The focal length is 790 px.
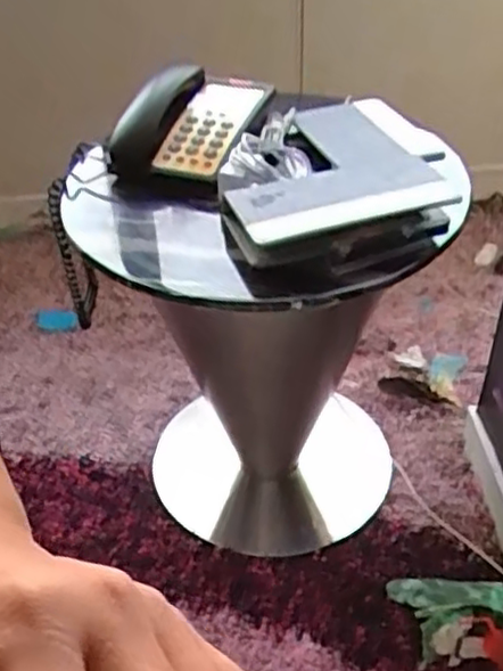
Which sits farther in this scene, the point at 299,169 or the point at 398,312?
the point at 398,312

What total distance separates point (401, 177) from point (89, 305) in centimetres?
47.2

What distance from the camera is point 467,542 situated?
3.794 feet

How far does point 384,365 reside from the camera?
4.750 ft

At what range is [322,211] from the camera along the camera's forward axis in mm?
823

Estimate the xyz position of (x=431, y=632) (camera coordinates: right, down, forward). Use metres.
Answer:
(0.237, 0.390, 1.025)

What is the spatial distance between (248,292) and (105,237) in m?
0.17

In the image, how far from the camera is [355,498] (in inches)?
53.27

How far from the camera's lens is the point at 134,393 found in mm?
1389

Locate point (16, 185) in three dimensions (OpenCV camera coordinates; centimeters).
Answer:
(-54.8, -34.9, 185.4)

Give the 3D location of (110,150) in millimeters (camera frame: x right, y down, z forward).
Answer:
(-169, -220, 963)

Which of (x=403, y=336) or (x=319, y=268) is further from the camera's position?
(x=403, y=336)

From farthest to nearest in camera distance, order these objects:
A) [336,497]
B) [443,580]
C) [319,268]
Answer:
[336,497] > [443,580] > [319,268]

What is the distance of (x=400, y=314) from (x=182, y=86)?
69.5 centimetres

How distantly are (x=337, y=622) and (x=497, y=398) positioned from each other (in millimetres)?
395

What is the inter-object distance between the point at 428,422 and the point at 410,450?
0.07 meters

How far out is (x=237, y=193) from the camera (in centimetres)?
85.5

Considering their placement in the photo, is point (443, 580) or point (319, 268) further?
point (443, 580)

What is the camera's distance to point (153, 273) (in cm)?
83.4

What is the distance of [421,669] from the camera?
101.5 centimetres

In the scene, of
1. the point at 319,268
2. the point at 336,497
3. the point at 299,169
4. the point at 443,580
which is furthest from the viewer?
the point at 336,497

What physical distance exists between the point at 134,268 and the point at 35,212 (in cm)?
96.5

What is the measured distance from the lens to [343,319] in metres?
0.88
